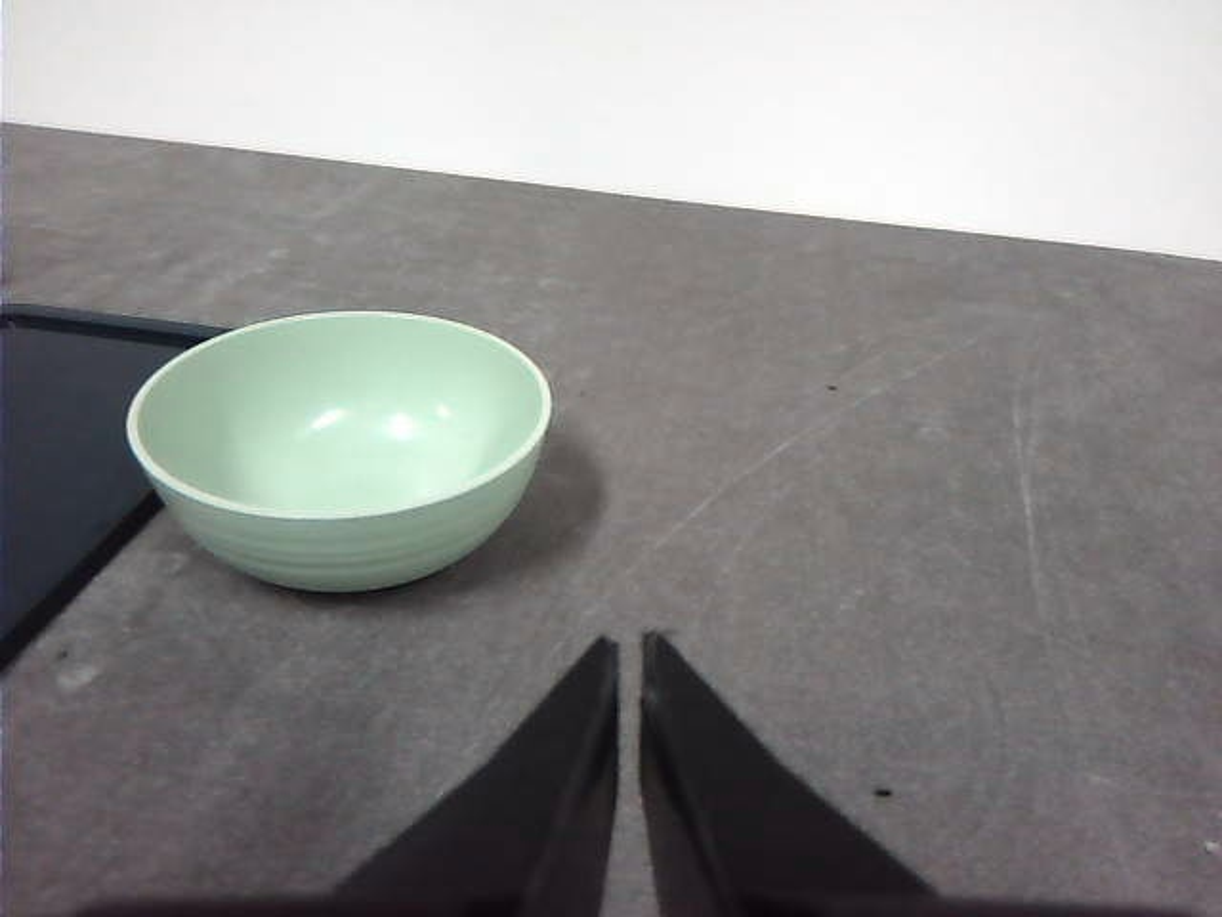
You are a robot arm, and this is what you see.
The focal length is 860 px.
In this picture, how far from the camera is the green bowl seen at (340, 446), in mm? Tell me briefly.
Roughly 358 millimeters from the viewpoint.
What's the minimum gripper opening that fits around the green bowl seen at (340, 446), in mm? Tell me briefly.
Around 121 millimeters across.
